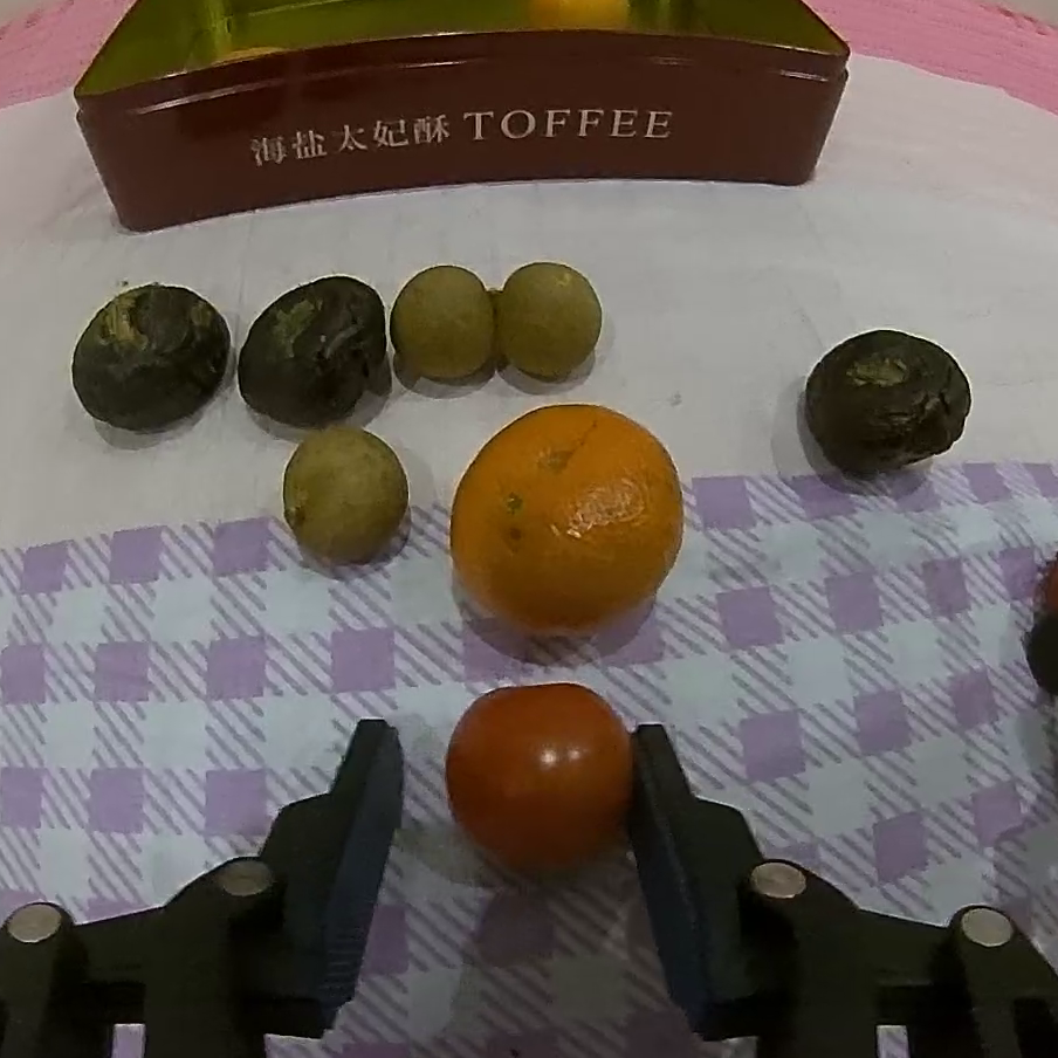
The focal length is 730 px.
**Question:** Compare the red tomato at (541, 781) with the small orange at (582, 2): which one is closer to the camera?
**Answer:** red tomato

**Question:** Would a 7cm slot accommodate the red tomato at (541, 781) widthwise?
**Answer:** yes

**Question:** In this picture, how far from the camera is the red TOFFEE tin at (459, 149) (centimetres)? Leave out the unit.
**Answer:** 18.8

